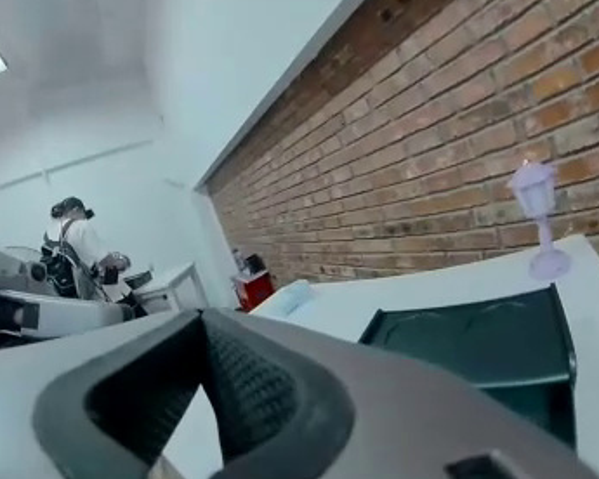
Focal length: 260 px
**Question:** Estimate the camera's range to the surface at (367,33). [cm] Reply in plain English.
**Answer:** Close to 63cm.

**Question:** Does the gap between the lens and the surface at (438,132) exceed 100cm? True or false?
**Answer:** false

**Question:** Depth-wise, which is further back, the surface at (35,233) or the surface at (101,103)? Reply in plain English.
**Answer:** The surface at (101,103) lies farther out.

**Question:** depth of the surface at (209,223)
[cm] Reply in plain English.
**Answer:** Close to 244cm.

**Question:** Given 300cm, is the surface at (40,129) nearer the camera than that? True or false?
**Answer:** true

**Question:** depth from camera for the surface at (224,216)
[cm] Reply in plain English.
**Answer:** Roughly 225cm.

